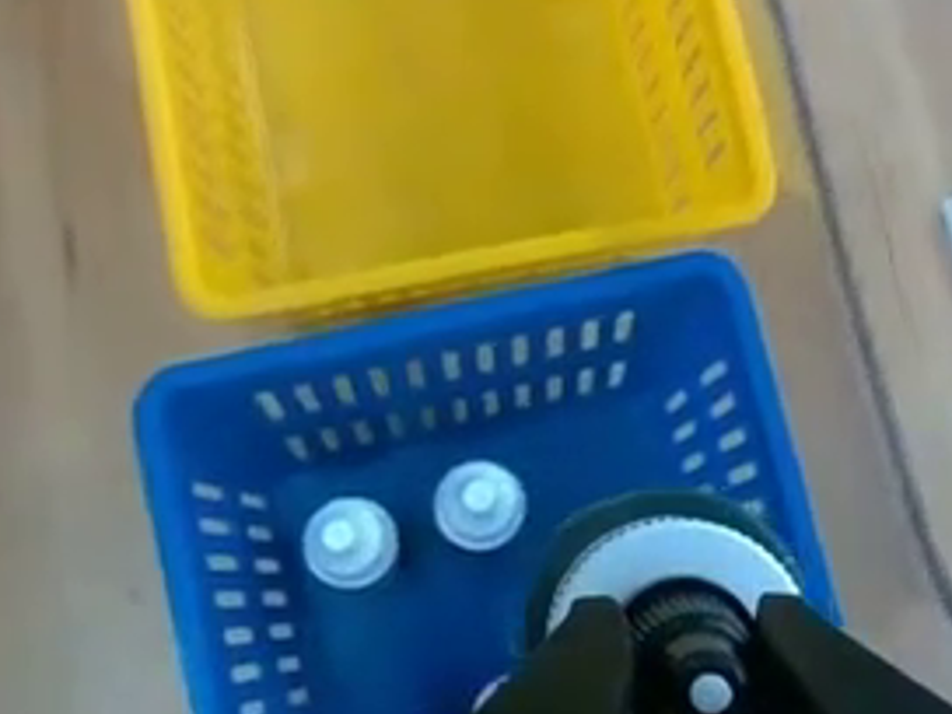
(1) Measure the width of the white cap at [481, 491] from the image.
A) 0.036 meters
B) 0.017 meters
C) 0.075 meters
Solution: B
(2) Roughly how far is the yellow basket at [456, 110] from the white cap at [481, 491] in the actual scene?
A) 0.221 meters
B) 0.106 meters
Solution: B
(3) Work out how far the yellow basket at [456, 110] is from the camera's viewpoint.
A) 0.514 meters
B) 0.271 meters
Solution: B
